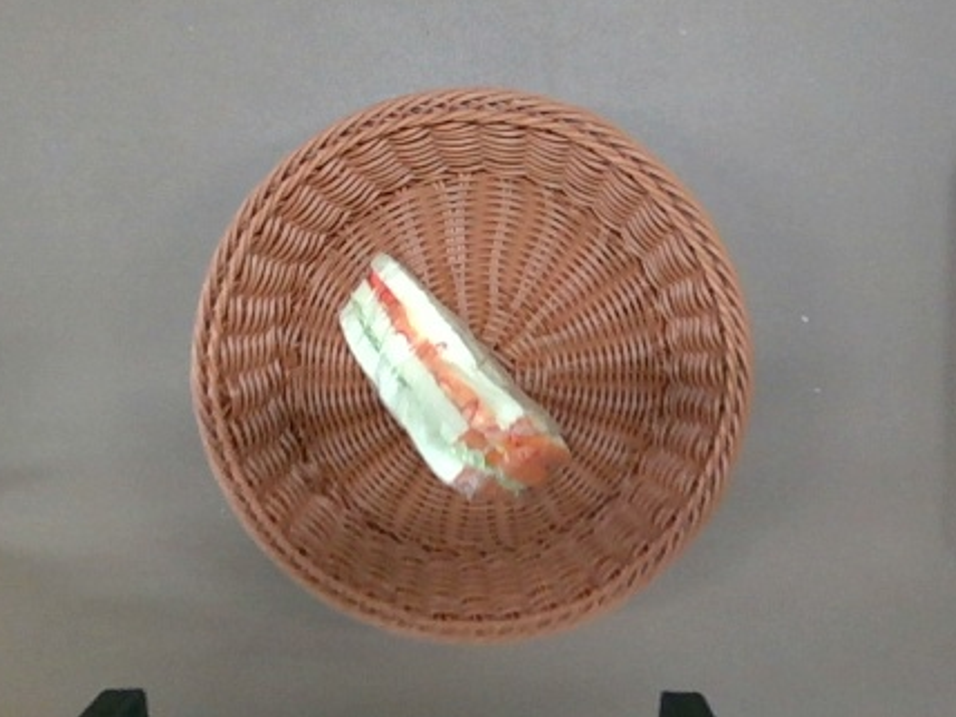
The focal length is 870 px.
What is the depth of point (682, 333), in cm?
47.9
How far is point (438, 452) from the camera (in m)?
0.398
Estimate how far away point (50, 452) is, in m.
0.529
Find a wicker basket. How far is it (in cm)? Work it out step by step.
Pixel: (530, 215)
Edges: (276, 169), (667, 559)
Span in the image = √((667 − 276)² + (559 − 169)²) = 552 px
True span ≈ 29.1 cm
Depth = focal length × true span / span in the image = 870 × 29.1 / 552 = 45.9 cm
